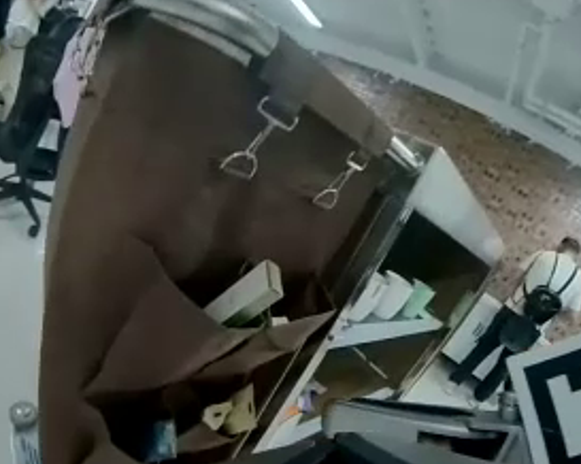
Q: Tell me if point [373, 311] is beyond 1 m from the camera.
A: no
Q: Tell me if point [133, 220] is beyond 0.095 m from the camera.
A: yes
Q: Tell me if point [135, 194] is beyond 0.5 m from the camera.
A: no
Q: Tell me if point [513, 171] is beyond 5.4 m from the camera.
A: no
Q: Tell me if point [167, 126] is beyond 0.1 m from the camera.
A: yes
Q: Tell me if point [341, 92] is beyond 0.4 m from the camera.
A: no
